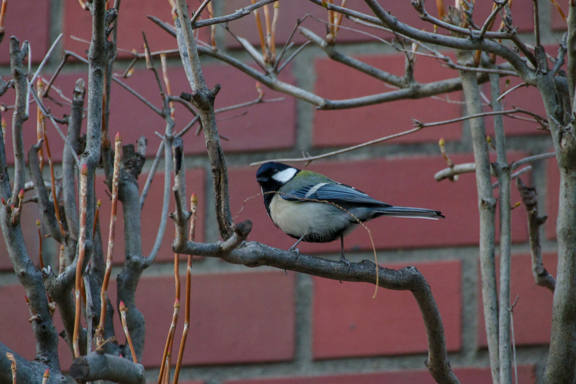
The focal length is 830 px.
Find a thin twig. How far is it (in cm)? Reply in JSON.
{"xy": [110, 241], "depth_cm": 58.7}
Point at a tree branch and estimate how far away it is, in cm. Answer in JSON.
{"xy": [205, 116], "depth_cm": 60.6}
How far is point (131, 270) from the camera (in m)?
0.710
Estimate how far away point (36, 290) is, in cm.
66.1
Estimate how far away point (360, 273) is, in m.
0.695
